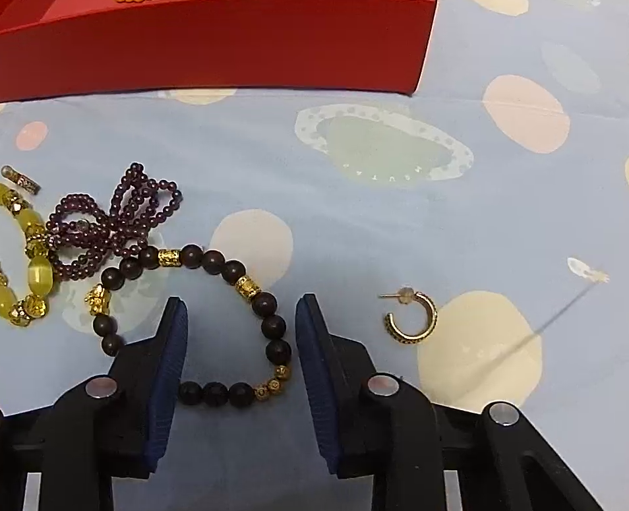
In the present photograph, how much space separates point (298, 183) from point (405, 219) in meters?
0.042

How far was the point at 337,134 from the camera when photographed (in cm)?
16.0

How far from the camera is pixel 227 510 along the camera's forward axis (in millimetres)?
108

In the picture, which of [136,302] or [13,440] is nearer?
[13,440]

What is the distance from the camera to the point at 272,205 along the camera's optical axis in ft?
0.485

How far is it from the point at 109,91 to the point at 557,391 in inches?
9.05

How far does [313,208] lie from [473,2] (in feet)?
0.582

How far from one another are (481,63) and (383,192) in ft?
0.324

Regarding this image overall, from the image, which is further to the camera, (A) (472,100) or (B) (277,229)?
(A) (472,100)

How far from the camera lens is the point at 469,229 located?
146mm

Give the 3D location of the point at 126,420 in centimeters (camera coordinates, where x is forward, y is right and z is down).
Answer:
(7.0, -3.5, 3.4)

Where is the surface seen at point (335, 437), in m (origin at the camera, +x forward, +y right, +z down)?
(0.075, 0.005, 0.036)

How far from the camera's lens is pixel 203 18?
5.17 inches

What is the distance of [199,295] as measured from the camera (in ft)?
0.443

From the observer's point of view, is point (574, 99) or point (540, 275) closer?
point (540, 275)

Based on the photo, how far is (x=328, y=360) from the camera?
0.091m

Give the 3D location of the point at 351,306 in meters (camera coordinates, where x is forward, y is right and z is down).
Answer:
(0.134, 0.012, 0.017)

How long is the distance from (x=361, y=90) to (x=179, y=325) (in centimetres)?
12.4

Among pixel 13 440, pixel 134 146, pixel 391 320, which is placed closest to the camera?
pixel 13 440

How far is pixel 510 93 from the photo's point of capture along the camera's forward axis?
6.80 inches

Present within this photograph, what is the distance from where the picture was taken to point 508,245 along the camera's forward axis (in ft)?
0.470

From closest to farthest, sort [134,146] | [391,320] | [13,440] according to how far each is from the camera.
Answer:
1. [13,440]
2. [391,320]
3. [134,146]

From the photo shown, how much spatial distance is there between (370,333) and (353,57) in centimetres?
10.5
